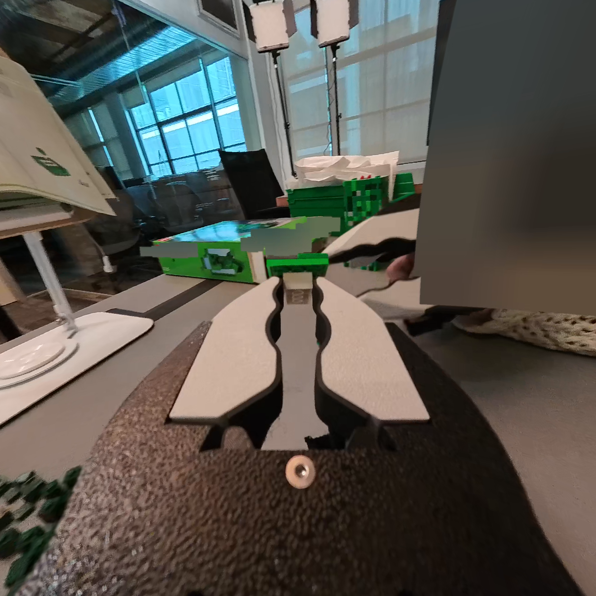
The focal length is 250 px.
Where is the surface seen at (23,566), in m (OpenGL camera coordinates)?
(-0.137, -0.134, -0.125)

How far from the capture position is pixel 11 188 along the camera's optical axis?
0.743 feet

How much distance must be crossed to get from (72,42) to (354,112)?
4108 mm

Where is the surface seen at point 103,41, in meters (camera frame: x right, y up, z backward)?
(-2.739, 3.613, -3.521)

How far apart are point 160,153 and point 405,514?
20.647 feet

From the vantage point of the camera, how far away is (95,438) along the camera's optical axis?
0.652ft

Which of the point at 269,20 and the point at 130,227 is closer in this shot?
the point at 269,20

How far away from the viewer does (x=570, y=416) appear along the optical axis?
167 millimetres

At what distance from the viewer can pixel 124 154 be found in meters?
4.884

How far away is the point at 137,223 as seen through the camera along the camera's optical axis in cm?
282.2

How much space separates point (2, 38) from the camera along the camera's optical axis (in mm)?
3043

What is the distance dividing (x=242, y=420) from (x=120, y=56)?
18.750 feet

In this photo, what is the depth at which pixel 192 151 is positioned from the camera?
479.6 cm

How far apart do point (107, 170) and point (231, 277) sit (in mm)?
5917

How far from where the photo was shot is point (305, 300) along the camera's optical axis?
0.485ft

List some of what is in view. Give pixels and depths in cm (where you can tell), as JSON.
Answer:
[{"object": "white stand", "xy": [64, 338], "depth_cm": 33.7}, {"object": "built green model", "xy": [348, 200], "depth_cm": 42.2}, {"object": "green set box", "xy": [213, 255], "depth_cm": 46.3}, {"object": "grey table", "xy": [483, 403]}, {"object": "small lego assembly", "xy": [298, 269], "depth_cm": 13.3}]

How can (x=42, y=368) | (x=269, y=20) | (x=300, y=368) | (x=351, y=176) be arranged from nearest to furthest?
1. (x=300, y=368)
2. (x=42, y=368)
3. (x=351, y=176)
4. (x=269, y=20)

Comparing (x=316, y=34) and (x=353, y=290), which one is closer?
(x=353, y=290)
